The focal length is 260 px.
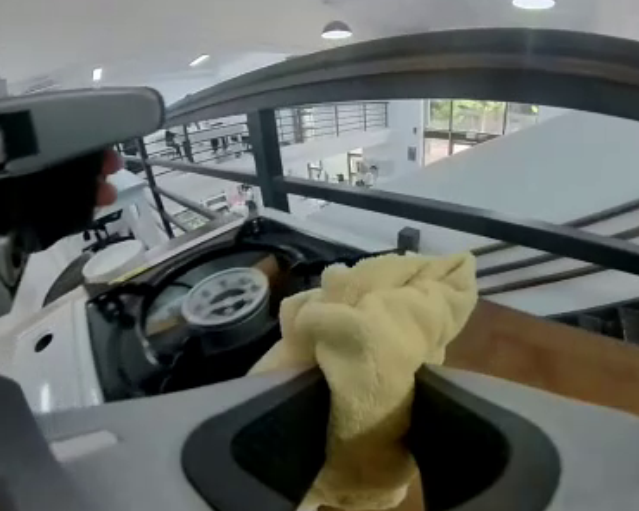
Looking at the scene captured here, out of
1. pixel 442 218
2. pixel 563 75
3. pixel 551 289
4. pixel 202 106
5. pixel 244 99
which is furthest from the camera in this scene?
pixel 551 289

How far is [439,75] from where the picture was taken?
0.230m

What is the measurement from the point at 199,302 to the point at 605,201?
1940 millimetres

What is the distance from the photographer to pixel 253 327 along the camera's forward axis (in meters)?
0.188

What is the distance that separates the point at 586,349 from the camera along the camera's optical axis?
16.4 centimetres

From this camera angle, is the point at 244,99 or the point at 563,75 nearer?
the point at 563,75

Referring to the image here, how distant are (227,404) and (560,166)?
6.211ft

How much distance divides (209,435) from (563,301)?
204.2cm

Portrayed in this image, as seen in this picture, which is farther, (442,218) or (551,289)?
(551,289)

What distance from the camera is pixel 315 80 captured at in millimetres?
346

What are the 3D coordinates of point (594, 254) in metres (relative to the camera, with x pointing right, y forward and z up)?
(0.324, 0.207, -0.006)

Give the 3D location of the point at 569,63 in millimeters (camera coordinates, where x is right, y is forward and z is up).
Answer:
(217, 132, 177)

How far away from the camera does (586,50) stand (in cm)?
11.5

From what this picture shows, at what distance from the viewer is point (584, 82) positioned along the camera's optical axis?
131mm

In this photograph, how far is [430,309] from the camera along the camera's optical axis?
96 millimetres

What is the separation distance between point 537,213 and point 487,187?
0.386 m

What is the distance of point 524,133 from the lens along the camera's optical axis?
1.211m

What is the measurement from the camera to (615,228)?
0.946 meters

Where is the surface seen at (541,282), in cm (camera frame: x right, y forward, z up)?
(149.2, 138.7, -21.4)

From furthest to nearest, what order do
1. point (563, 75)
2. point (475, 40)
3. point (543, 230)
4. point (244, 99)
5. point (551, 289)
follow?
point (551, 289) → point (244, 99) → point (543, 230) → point (475, 40) → point (563, 75)

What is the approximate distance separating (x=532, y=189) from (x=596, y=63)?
5.361 ft

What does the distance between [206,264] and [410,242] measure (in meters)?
1.961

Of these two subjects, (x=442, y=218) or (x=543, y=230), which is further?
(x=442, y=218)
